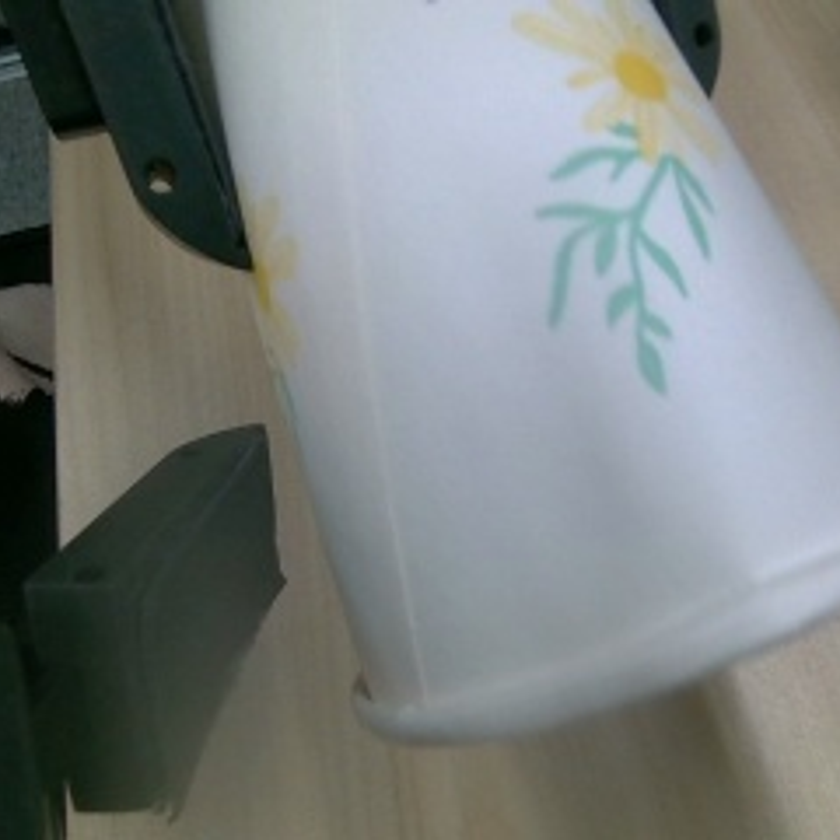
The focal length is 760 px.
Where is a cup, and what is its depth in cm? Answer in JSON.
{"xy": [617, 477], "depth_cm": 5.8}
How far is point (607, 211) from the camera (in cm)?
6.1
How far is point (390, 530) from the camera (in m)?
0.064
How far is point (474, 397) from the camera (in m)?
0.061
